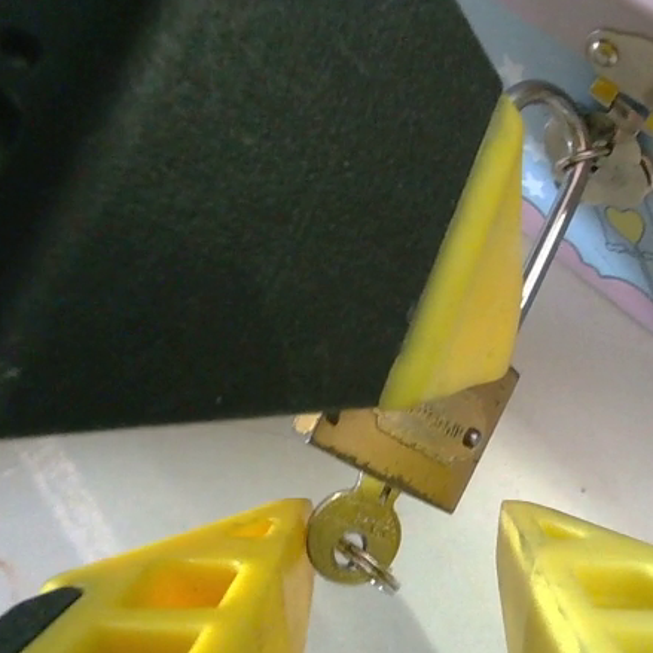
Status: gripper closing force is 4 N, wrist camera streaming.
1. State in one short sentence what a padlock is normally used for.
A padlock is used to fasten something shut so that it can't be opened without a key or code.
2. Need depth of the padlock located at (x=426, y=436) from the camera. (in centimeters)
About 9.0 centimeters.
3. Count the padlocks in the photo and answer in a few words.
One padlock.
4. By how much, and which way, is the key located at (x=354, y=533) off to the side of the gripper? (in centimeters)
Left by 0.8 centimeters.
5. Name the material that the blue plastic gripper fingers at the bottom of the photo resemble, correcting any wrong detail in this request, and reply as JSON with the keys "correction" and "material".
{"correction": "The gripper fingers are yellow, not blue.", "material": "plastic"}
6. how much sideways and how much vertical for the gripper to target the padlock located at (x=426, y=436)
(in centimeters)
Right by 0.3 centimeters / up by 1.6 centimeters.
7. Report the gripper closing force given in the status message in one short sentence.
The gripper closing force is 4 N.
